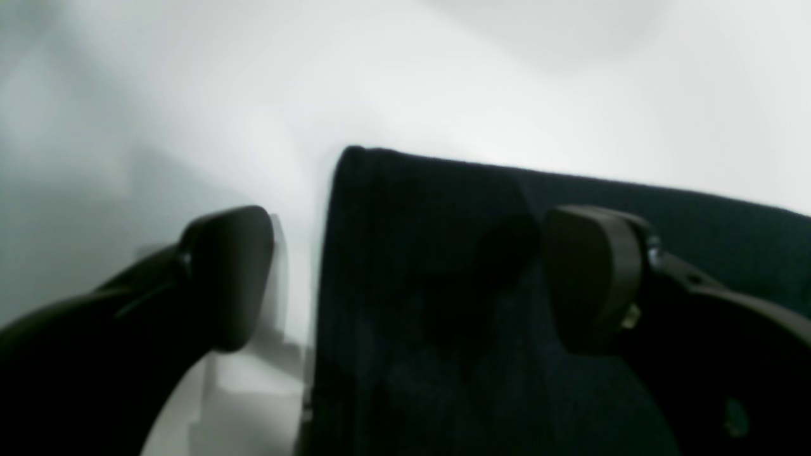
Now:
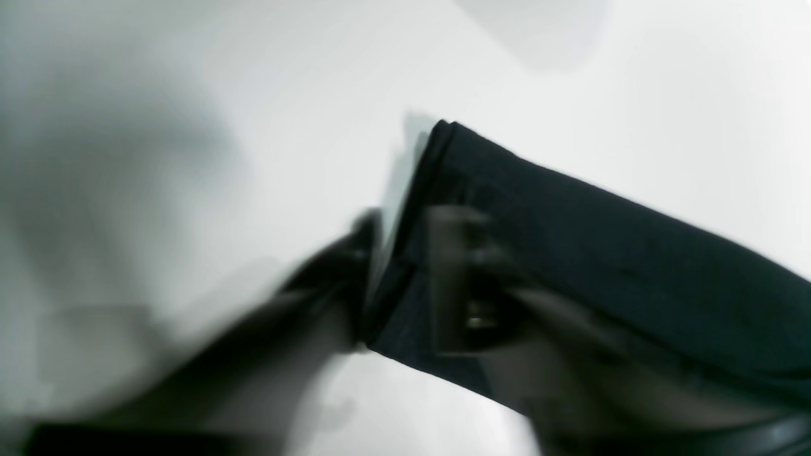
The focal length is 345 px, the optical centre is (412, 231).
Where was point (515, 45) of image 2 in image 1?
[493, 49]
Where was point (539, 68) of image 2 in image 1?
[547, 82]
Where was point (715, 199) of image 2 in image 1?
out of view
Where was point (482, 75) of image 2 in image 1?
[439, 126]
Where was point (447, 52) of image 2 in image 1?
[365, 101]
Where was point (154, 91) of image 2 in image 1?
out of view
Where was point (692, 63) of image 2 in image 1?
out of view
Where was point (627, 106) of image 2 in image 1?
[728, 113]
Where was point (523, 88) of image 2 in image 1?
[521, 130]
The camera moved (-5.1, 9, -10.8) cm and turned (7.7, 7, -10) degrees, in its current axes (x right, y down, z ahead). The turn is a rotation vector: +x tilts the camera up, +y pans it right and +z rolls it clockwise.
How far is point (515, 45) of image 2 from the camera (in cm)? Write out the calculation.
In image 1: (493, 49)
Lens distortion: small
Corrected for the turn = (493, 49) rotated by (-7.7, -7, 10) degrees = (470, 120)
Disparity in y = 120 - 45 = 75 px
Pixels from centre = 120 - 231 = -111 px
Depth = (focal length · move down - pixels from centre · move ahead) / disparity = (345 · 9 - (-111) · (-10.8)) / 75 = (3105 - 1198.8) / 75 = 1906.2 / 75 = 25.4 cm
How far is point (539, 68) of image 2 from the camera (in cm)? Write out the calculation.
In image 1: (547, 82)
Lens distortion: small
Corrected for the turn = (547, 82) rotated by (-7.7, -7, 10) degrees = (514, 159)
Disparity in y = 159 - 68 = 91 px
Pixels from centre = 159 - 231 = -72 px
Depth = (focal length · move down - pixels from centre · move ahead) / disparity = (345 · 9 - (-72) · (-10.8)) / 91 = (3105 - 777.6) / 91 = 2327.4 / 91 = 25.6 cm
